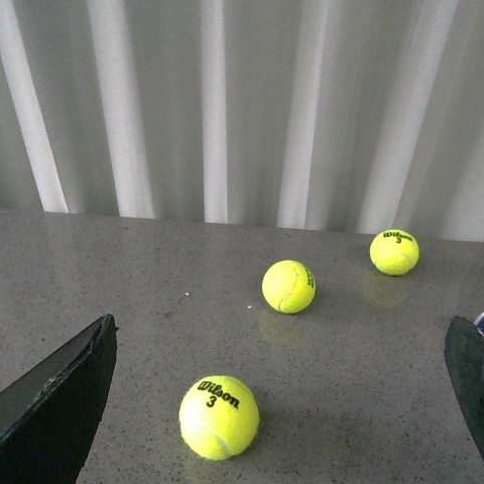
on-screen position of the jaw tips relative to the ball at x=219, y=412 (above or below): above
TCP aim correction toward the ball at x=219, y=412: 3 cm to the left / 21 cm down
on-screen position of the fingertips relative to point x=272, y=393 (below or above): above
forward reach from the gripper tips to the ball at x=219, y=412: 14 cm
